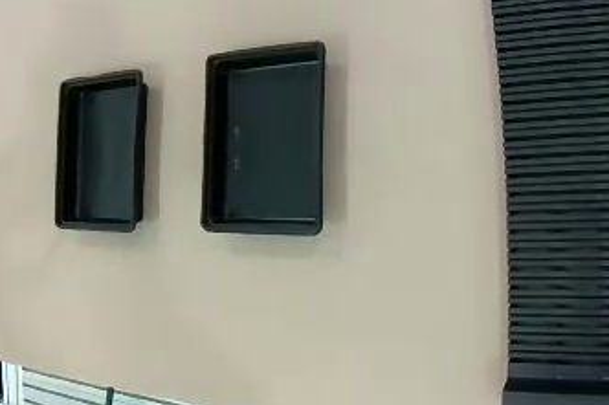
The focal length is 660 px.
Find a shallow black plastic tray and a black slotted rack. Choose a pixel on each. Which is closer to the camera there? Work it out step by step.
Shallow black plastic tray: at (266, 94), depth ≈ 67.7 cm
Black slotted rack: at (593, 32), depth ≈ 48.5 cm
Depths: 48.5 < 67.7
Closer to the camera: black slotted rack
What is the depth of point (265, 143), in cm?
68.1
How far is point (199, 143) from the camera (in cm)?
72.8
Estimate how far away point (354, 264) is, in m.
0.635
